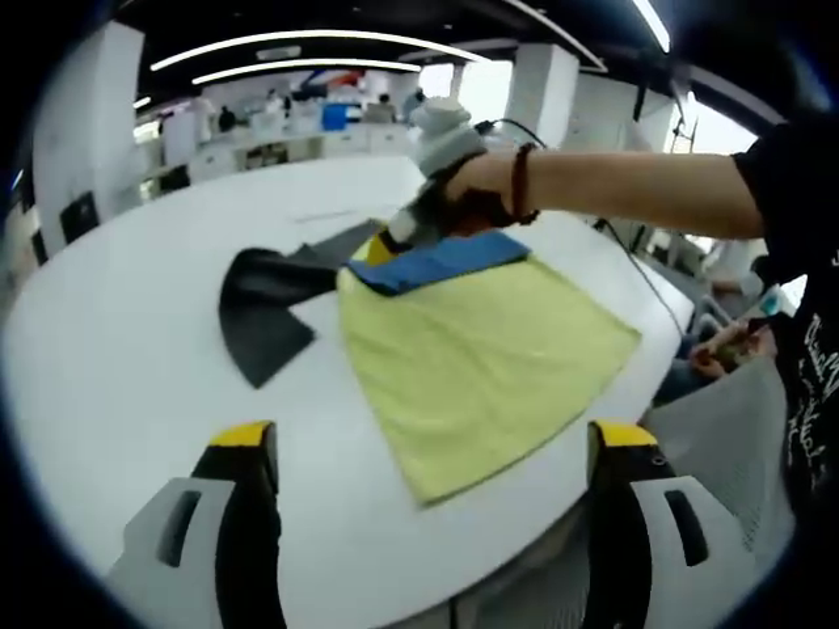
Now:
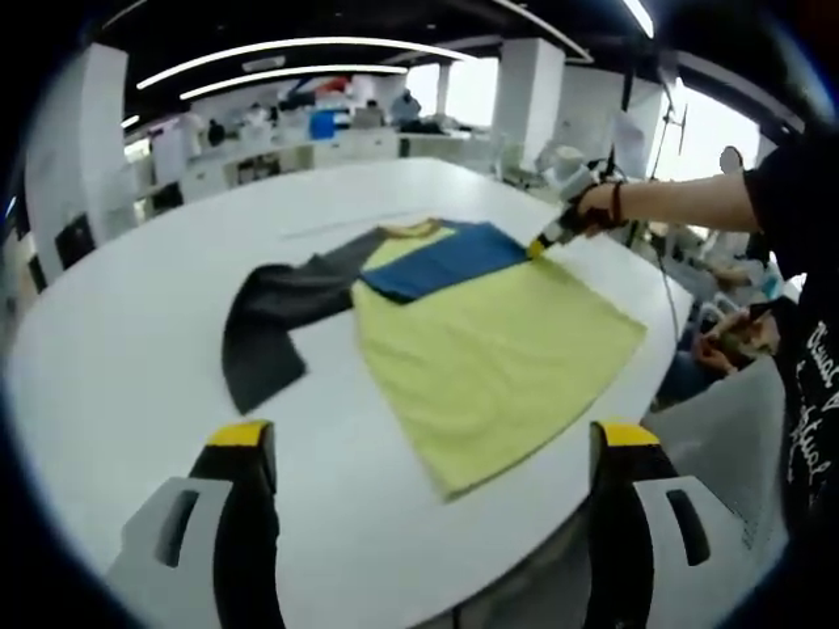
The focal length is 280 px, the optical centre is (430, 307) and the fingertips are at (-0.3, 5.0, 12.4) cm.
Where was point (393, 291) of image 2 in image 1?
[381, 284]
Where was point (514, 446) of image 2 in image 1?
[498, 453]
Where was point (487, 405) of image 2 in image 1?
[472, 408]
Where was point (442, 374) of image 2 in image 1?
[428, 373]
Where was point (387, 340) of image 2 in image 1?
[371, 334]
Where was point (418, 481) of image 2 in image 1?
[397, 486]
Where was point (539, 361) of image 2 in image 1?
[532, 359]
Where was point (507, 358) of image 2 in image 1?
[497, 359]
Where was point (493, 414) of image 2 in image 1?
[478, 418]
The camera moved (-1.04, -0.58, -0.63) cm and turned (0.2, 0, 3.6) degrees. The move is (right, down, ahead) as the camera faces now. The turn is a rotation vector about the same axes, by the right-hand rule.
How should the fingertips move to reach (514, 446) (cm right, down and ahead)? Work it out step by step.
Match in image 1: (498, 453)
Lens distortion: too large to triangulate
Depth by eye ~ 20.8 cm
Right of the camera ~ 7.2 cm
Down from the camera ~ 11.8 cm
Offset = (right, down, depth) - fingertips = (7.2, 11.8, 20.8) - (-0.3, 5.0, 12.4) = (7.5, 6.8, 8.4) cm
Between the fingers? no
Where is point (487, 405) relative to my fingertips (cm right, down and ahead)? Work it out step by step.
Match in image 1: (472, 408)
Lens distortion: small
Without the rotation = (472, 408) rotated by (-0.2, 0, -3.6) degrees = (478, 406)
Disparity in x = 478 - 487 = -9 px, too small to triangulate
Depth by eye ~ 23.9 cm
Right of the camera ~ 5.2 cm
Down from the camera ~ 8.9 cm
Offset = (right, down, depth) - fingertips = (5.2, 8.9, 23.9) - (-0.3, 5.0, 12.4) = (5.5, 3.9, 11.5) cm
Between the fingers? no
